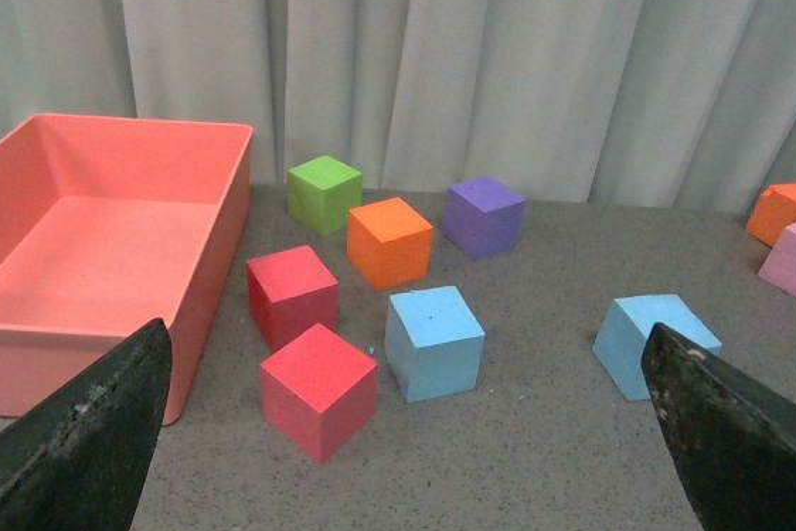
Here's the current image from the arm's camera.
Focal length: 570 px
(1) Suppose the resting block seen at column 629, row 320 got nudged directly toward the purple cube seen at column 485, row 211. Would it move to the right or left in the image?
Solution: left
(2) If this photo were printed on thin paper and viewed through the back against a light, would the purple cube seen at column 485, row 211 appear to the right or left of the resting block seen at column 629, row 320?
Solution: right
